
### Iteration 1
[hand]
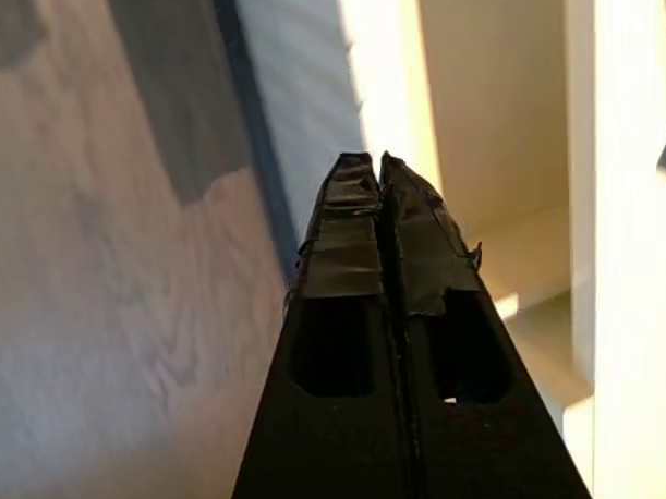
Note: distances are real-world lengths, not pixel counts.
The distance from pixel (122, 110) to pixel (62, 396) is 0.315 m.

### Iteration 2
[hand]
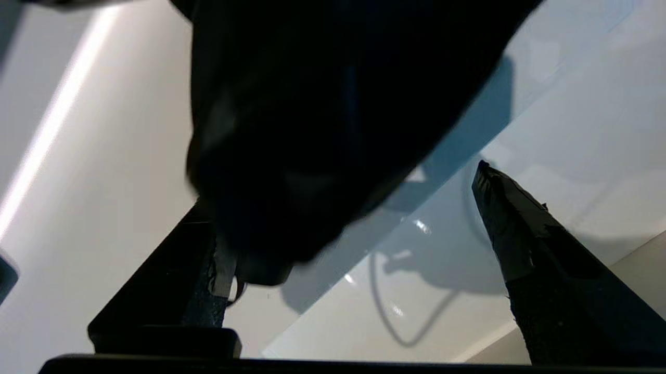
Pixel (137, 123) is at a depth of 0.208 m.
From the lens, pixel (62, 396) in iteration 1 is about 0.735 m away.

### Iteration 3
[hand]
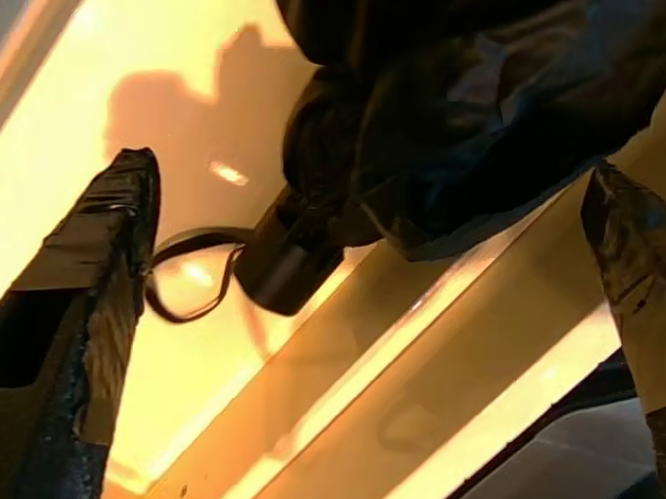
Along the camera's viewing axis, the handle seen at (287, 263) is 0.296 m out.
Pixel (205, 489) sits 0.348 m from the camera.

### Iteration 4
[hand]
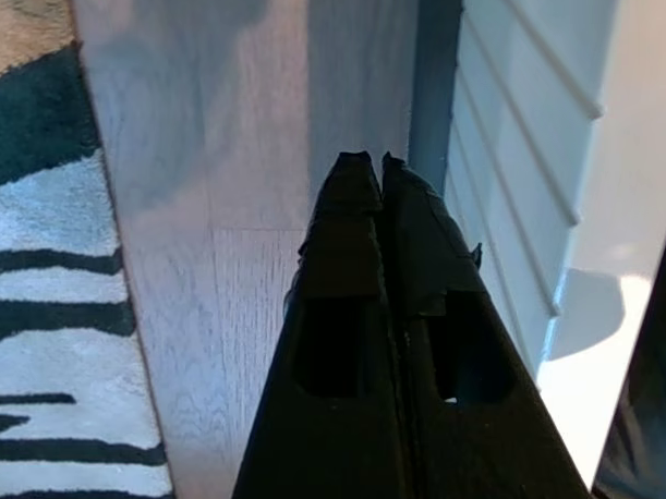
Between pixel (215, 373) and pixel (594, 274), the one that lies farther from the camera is pixel (215, 373).

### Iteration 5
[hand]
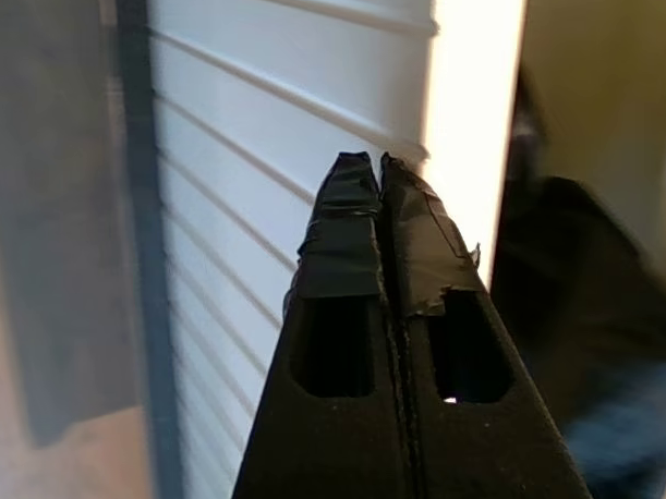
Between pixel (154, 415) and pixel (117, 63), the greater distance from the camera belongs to pixel (154, 415).
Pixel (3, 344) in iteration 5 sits 0.536 m from the camera.
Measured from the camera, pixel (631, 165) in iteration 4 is 0.126 m away.
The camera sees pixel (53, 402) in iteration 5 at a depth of 0.577 m.
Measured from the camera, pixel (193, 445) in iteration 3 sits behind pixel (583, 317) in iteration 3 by 0.186 m.
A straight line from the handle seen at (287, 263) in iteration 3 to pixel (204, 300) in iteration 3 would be 0.076 m long.
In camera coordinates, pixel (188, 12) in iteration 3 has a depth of 0.284 m.
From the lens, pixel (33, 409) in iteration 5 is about 0.570 m away.
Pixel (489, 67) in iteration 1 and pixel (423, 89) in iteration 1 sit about 0.043 m from each other.
